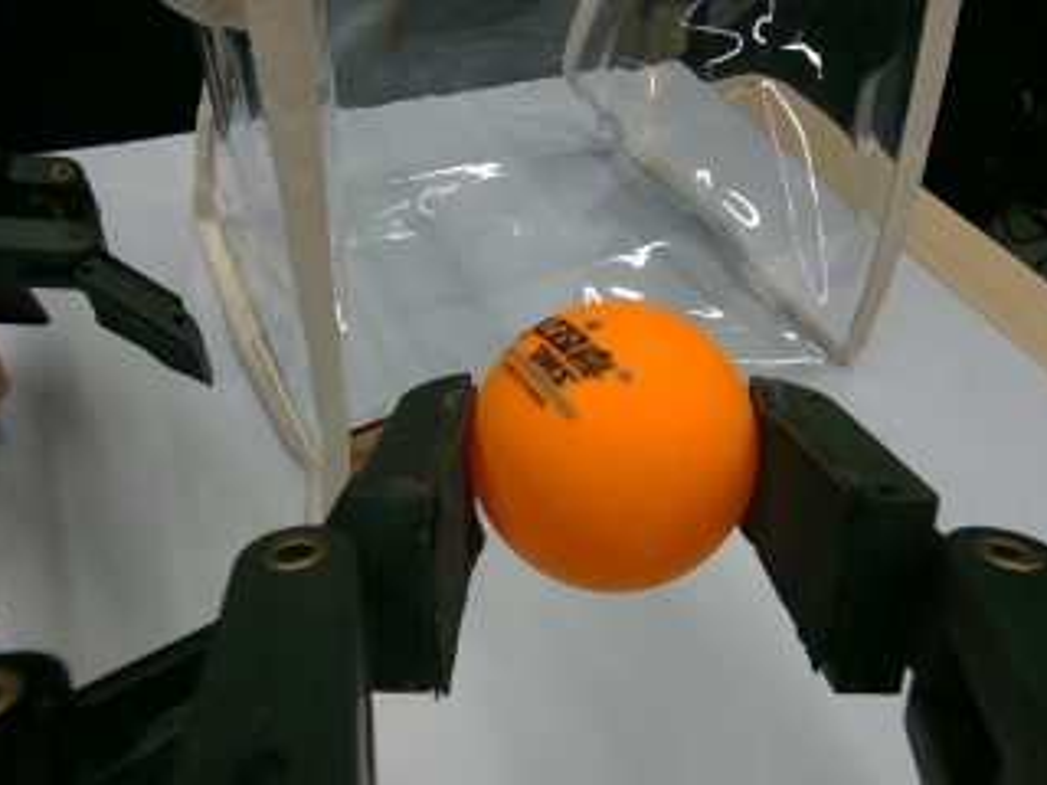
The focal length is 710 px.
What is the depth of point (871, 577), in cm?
6.8
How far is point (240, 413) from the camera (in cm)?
28.1
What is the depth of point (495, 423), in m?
0.076
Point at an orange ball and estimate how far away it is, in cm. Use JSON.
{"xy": [613, 443], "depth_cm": 6.9}
